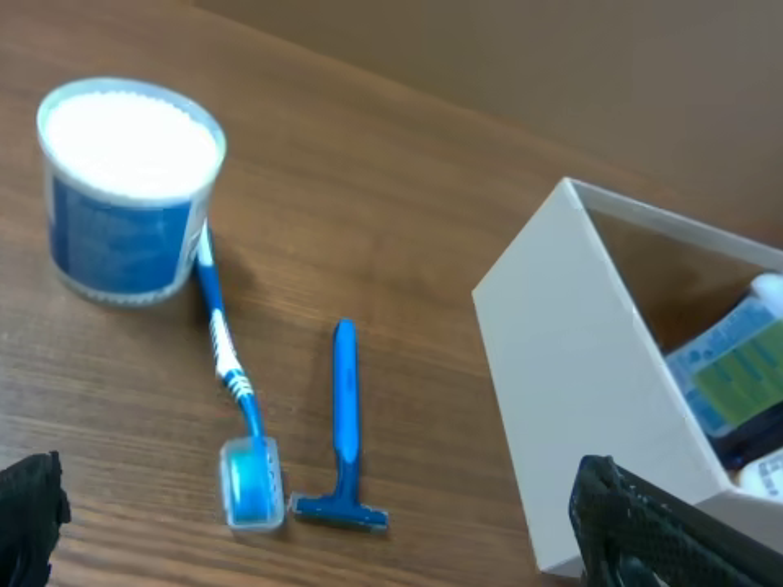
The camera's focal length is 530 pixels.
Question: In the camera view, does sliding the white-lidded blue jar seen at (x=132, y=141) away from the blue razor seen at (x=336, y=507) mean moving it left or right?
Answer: left

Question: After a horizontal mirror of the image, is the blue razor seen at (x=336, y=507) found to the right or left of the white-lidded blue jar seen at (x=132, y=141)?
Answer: left

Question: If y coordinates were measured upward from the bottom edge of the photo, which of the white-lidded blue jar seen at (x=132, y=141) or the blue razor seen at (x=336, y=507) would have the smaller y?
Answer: the blue razor

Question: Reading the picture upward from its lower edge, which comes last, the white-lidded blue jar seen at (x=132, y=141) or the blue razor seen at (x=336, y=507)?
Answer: the white-lidded blue jar

